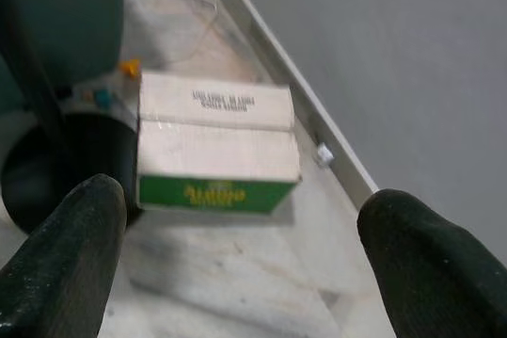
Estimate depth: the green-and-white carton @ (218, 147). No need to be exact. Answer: 0.63 metres
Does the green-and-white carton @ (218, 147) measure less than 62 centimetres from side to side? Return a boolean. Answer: True
